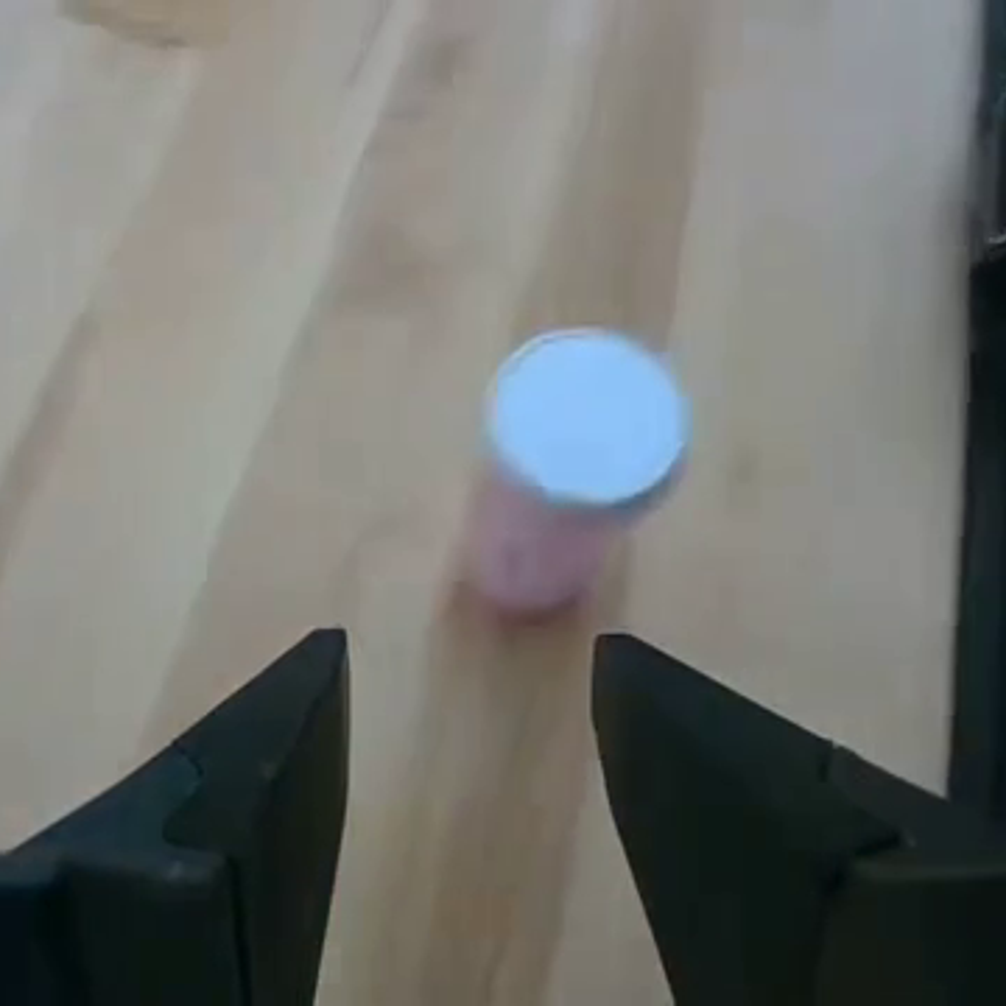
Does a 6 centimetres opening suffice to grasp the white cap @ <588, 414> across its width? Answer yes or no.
yes
